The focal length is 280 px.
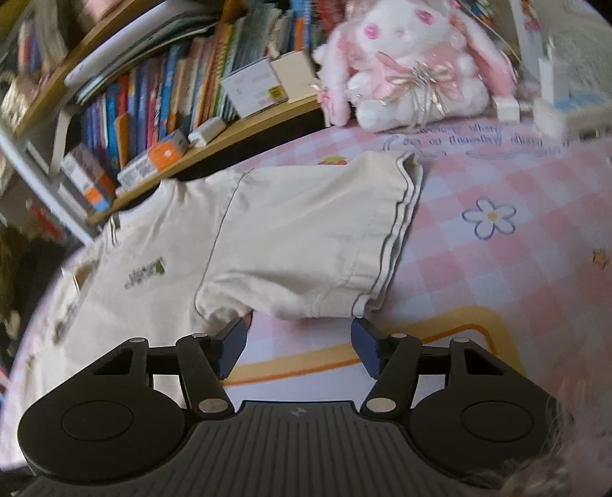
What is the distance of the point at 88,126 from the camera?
0.429 m

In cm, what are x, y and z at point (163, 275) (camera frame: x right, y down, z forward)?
(-14.6, 2.2, 28.9)

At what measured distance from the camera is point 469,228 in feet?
0.569

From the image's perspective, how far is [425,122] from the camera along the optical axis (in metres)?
0.258

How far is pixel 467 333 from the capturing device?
132 millimetres

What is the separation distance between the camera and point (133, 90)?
389 mm

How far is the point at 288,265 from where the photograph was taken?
0.735 ft

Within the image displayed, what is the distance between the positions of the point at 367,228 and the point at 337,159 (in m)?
0.122

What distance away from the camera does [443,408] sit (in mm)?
51

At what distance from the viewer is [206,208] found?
13.62 inches

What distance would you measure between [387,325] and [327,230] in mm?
99

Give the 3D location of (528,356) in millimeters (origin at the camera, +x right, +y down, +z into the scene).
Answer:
(122, 54, 106)

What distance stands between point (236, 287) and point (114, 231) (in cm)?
40.2

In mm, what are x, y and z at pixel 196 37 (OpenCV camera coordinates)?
(-166, -357, 346)

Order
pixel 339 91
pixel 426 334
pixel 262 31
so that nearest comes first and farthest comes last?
pixel 426 334 → pixel 339 91 → pixel 262 31

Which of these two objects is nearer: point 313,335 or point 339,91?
point 313,335

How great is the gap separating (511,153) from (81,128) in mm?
720

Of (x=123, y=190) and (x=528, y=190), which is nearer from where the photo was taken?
(x=528, y=190)

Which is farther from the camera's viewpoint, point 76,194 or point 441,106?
point 76,194

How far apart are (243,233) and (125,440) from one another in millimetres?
242

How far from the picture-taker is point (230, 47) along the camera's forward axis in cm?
35.6

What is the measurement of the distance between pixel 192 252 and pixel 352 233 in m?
0.171

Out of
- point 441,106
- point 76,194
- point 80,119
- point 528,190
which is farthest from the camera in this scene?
point 76,194
